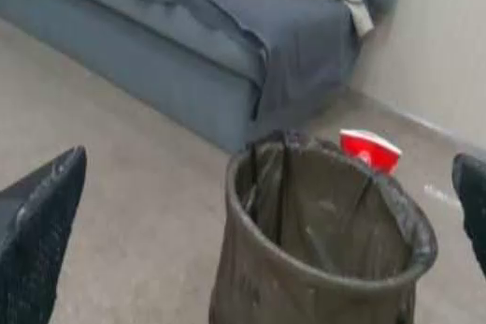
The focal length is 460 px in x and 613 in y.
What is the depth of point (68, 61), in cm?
144.8
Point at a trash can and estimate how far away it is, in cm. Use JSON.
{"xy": [329, 248], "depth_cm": 66.9}
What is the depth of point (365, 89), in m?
1.697
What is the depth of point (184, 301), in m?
0.770
